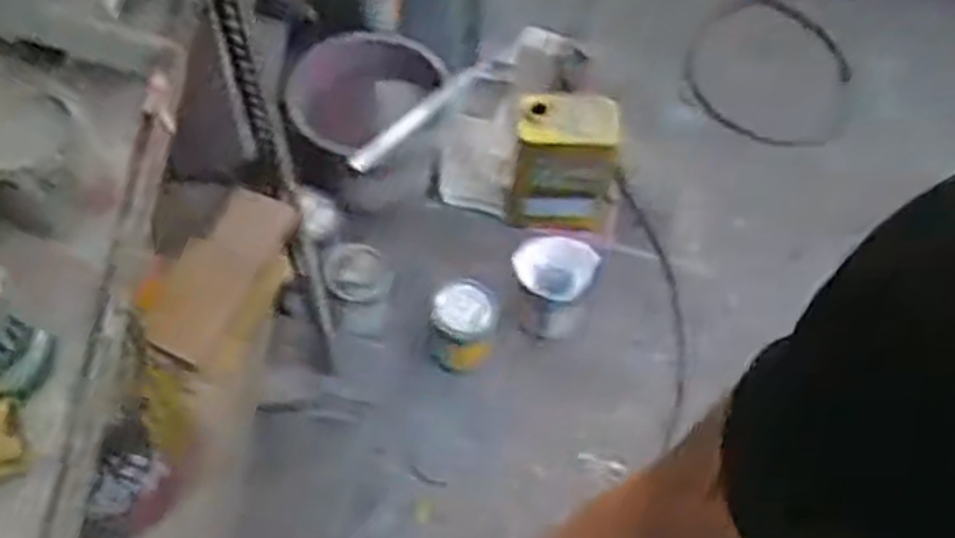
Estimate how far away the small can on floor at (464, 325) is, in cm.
153.6
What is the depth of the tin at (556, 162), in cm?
167.7
